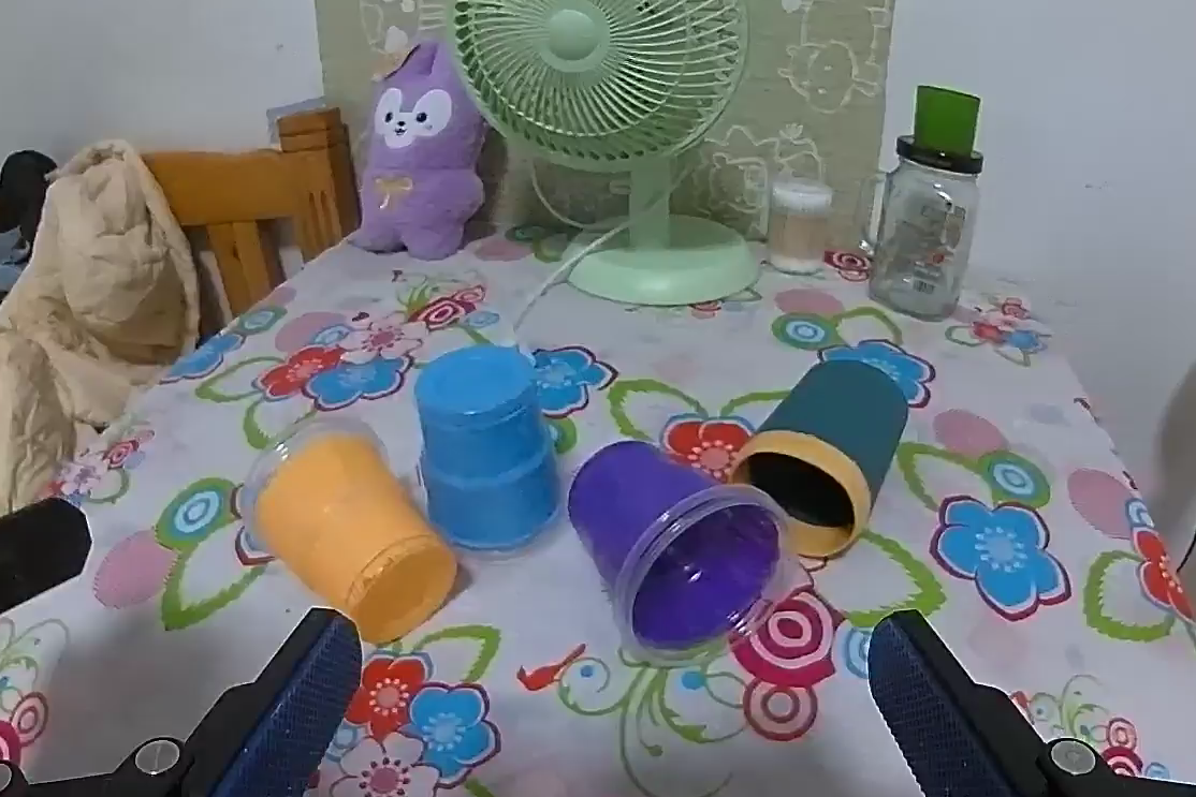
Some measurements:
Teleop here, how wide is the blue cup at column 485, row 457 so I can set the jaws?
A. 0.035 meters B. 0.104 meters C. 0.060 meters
C.

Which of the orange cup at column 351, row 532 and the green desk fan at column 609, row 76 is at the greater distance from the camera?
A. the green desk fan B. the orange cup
A.

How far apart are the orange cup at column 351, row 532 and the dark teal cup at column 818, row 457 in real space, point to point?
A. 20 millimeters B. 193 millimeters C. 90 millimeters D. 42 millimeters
B.

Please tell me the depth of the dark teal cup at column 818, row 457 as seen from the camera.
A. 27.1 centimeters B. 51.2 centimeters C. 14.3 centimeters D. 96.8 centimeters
A.

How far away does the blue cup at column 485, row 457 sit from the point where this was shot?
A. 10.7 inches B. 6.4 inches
A.

